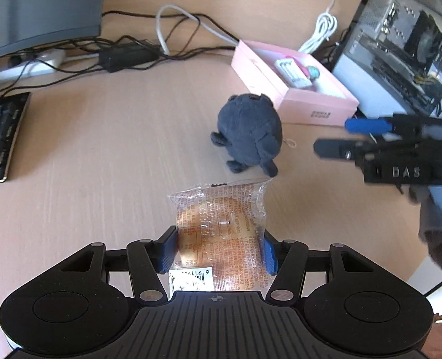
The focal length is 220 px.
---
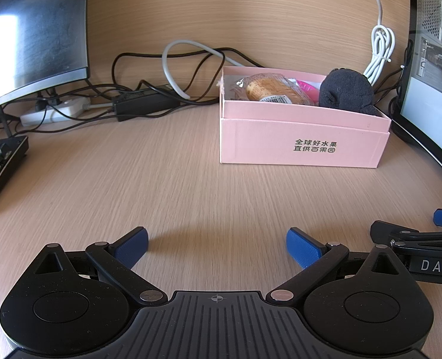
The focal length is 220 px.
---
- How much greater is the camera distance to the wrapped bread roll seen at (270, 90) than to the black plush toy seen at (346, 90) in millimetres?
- 34 mm behind.
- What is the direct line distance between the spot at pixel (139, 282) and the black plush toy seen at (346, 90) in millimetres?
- Looks like 239 mm.
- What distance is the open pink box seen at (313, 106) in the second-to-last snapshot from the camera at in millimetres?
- It's about 322 mm away.
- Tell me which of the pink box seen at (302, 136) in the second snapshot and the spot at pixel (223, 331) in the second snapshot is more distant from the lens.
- The more distant is the pink box seen at (302, 136) in the second snapshot.
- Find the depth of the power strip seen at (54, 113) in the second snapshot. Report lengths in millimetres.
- 328 mm from the camera.
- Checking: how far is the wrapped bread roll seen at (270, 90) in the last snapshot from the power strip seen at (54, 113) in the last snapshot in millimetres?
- The distance is about 394 mm.
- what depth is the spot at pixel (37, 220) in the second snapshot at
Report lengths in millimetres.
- Its depth is about 155 mm.
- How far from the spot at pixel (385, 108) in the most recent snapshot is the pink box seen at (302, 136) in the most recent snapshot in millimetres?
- Close to 328 mm.
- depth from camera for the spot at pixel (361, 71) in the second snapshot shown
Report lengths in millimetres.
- The camera is 336 mm from the spot at pixel (361, 71) in the second snapshot shown.
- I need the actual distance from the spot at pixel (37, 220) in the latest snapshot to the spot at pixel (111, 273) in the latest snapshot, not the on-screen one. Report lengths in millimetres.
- Straight line: 160 mm.
